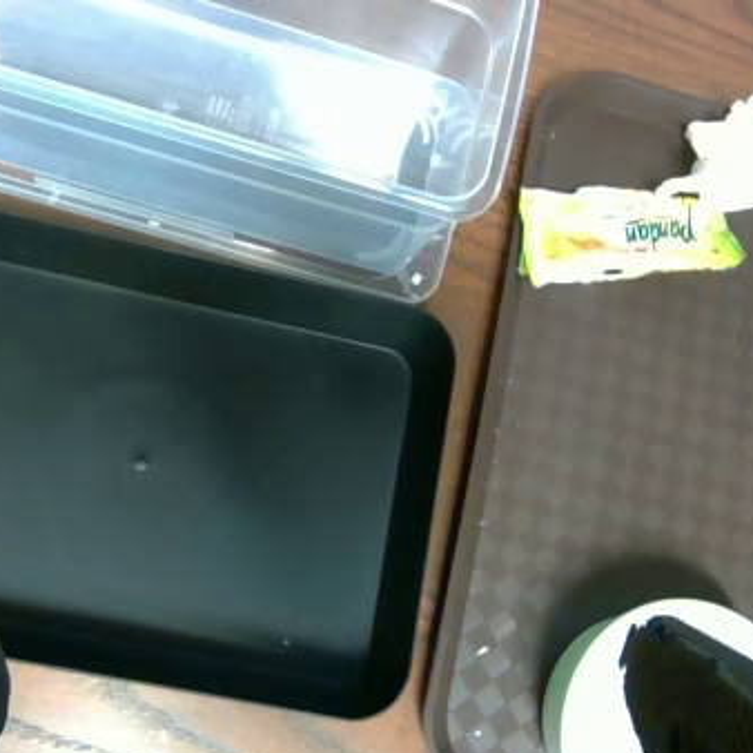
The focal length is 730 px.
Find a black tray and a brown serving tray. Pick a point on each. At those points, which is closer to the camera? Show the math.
Black tray: pixel (110, 468), depth ≈ 34.2 cm
Brown serving tray: pixel (738, 448), depth ≈ 39.1 cm
Comparison: 34.2 < 39.1
Answer: black tray
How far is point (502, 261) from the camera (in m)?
0.397
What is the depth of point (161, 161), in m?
0.312
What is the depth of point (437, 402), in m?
0.358
